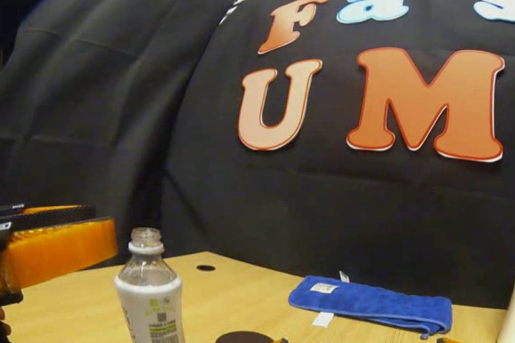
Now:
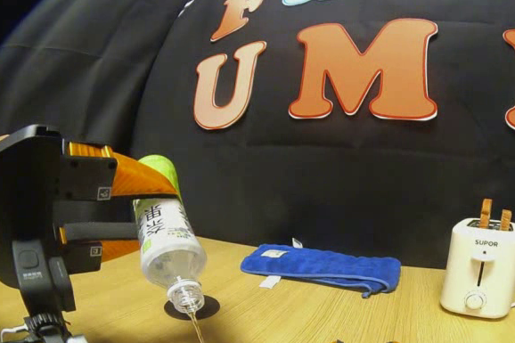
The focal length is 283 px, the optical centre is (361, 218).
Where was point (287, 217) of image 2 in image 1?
[335, 249]
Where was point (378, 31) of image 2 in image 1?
[444, 62]
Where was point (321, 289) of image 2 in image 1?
[377, 329]
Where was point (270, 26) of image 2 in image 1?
[324, 44]
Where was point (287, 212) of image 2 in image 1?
[335, 244]
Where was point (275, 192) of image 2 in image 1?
[326, 222]
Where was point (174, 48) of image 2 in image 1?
[216, 57]
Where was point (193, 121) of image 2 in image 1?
[238, 139]
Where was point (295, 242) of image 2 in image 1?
[342, 276]
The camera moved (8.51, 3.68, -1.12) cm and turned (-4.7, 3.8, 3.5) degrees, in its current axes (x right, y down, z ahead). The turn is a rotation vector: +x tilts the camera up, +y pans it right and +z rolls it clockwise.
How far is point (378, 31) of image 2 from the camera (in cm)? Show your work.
Match in image 1: (444, 62)
Lens distortion: too large to triangulate
Depth ≈ 53.2 cm
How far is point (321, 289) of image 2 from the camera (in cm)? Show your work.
Match in image 1: (377, 329)
Lens distortion: too large to triangulate
Depth ≈ 50.8 cm
